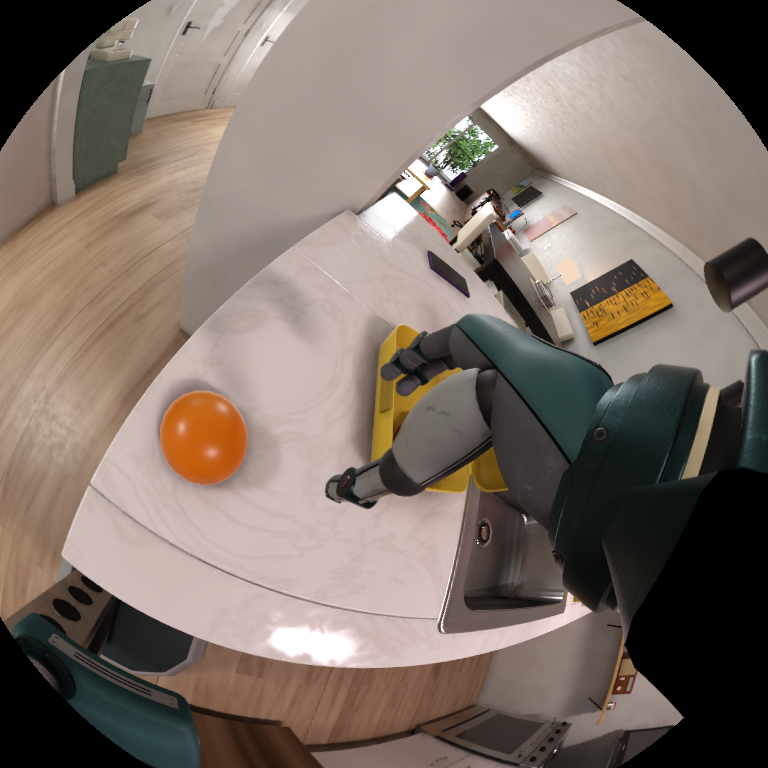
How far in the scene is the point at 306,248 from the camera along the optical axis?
350 millimetres

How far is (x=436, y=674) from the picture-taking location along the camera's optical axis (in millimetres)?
1018

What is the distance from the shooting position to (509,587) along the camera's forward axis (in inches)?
24.93

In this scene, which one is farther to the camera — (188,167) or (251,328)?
(188,167)

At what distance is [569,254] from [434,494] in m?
3.280

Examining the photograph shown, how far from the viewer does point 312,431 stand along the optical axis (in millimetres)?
264

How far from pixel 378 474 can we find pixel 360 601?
21.8 cm

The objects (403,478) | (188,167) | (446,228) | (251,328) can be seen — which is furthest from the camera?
(446,228)

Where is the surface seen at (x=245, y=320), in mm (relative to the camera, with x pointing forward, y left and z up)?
(255, 146, 67)

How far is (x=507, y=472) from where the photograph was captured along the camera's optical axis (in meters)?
0.067

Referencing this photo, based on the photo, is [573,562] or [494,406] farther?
[494,406]

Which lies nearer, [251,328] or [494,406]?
[494,406]

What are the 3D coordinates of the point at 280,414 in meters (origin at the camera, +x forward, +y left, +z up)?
(0.248, 0.100, -0.030)

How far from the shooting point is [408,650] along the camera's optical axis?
217 millimetres

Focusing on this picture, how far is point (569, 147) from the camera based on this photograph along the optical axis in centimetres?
191.8

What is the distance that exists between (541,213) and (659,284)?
3129 millimetres

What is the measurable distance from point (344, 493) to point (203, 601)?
17.9 centimetres

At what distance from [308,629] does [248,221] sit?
30.45 inches

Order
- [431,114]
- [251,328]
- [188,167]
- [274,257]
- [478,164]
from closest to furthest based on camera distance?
1. [251,328]
2. [431,114]
3. [274,257]
4. [188,167]
5. [478,164]

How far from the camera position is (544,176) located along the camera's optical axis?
4296 mm

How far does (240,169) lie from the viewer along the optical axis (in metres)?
0.419

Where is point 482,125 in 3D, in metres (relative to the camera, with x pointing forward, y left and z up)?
(4.484, -2.610, 6.849)

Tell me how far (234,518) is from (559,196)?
18.329 feet
